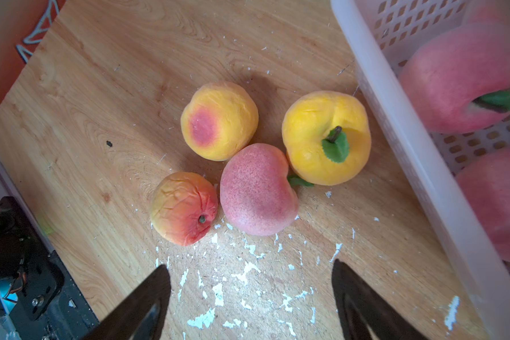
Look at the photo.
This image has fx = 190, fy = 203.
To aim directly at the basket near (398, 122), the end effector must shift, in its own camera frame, up.
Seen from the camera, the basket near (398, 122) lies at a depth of 109 mm.
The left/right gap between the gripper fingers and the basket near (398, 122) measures 83 mm right.
